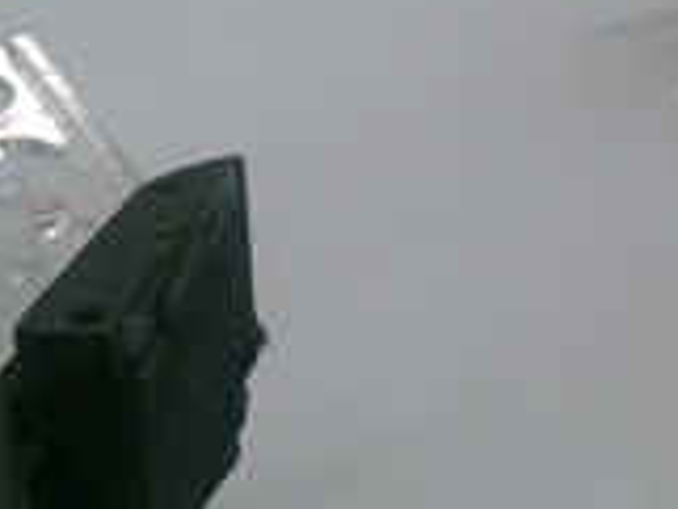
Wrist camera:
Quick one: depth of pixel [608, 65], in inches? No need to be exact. Approximately 14 inches.
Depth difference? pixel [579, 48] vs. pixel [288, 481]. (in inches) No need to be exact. Estimated 6 inches.
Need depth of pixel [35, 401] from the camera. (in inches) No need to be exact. The camera is 3 inches from pixel [35, 401].
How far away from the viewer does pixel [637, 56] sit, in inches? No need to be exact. I'd estimate 15 inches.
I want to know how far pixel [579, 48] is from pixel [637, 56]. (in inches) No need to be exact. I'd say 1 inch.
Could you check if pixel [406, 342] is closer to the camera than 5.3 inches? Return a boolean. false
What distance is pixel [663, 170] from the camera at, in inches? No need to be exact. 13 inches.
